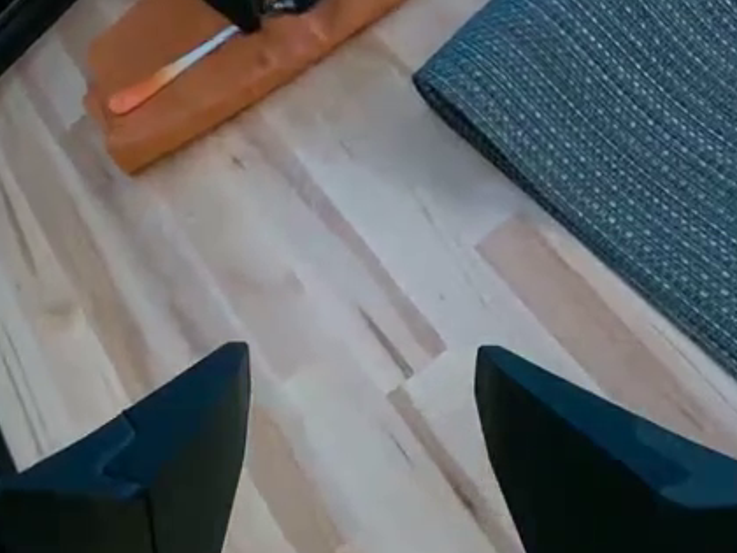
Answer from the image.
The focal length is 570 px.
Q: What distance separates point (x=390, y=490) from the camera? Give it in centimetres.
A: 30 cm
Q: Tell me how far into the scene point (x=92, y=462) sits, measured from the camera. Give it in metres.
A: 0.06 m
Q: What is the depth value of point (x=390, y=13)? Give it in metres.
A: 0.36 m
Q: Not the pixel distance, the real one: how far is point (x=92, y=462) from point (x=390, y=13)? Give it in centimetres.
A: 35 cm
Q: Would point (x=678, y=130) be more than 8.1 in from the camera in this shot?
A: Yes
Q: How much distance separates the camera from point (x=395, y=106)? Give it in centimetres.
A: 34 cm
